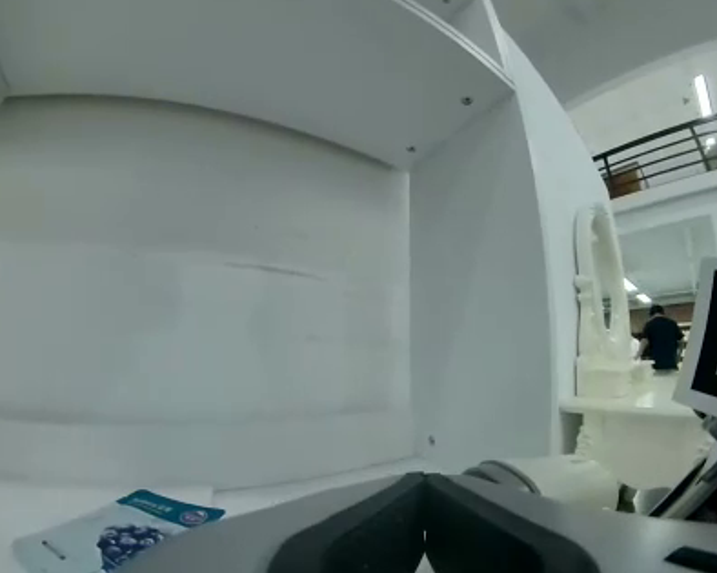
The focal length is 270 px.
Camera distance of the surface at x=654, y=164? Use cm. Number only.
215.2
Estimate how far from the lens the surface at x=539, y=259 is. Use cm. Number only.
24.6
What's the depth to the surface at x=543, y=137? Use cm. Number only.
91.2
Compute the depth of the surface at x=454, y=371 in camera coordinates. Use cm. Number only.
33.5
depth check: the surface at x=344, y=284 beyond the surface at x=266, y=421? Yes or no?
Yes
Could you work out the distance between the surface at x=543, y=137 and the surface at x=654, y=164? Use cm. Number only.
324.0
How far apart, point to point, are the surface at x=266, y=421 and the surface at x=344, y=284? Use cm. Number only.
21.5
What is the distance between the camera and the surface at x=428, y=108? Use cm. Number only.
36.1
